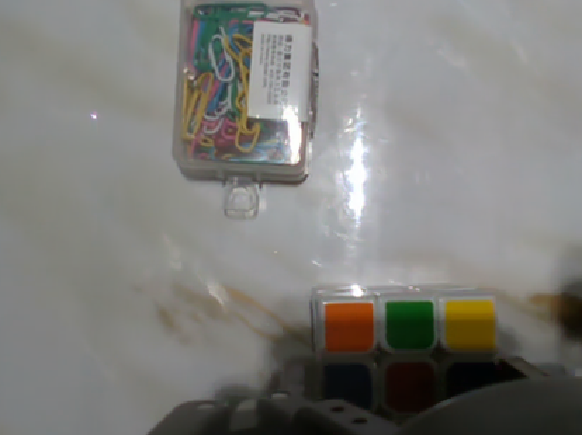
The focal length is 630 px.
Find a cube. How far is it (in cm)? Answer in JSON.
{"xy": [406, 340], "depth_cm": 17.9}
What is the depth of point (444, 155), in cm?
25.3
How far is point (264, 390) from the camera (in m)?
0.251
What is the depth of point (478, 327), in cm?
17.9
